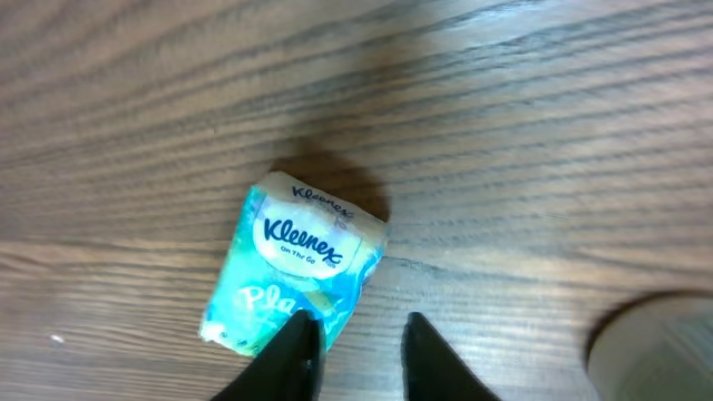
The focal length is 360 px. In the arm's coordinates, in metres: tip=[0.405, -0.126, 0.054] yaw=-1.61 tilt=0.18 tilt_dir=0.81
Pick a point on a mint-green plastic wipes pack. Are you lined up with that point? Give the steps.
Mint-green plastic wipes pack: pixel (308, 244)
Spot straight below the gripper: (366, 275)
Gap right in the picture: about -0.018 m
Gap up in the picture: about 0.011 m
Picture right, in the arm's axes = (cos(yaw), sin(yaw)) = (cos(-1.61), sin(-1.61)) = (-0.039, -0.999)
Picture up, in the arm's axes = (-sin(yaw), cos(yaw)) = (0.999, -0.039)
Move = gap right * picture right + gap up * picture up = -0.018 * (-0.039, -0.999) + 0.011 * (0.999, -0.039) = (0.012, 0.018) m
Target = tip + move = (0.405, -0.126) + (0.012, 0.018) = (0.417, -0.108) m
Length of the move = sqrt(0.012^2 + 0.018^2) = 0.022 m
Lined up (within 0.02 m)? 0.022 >= 0.02, so no
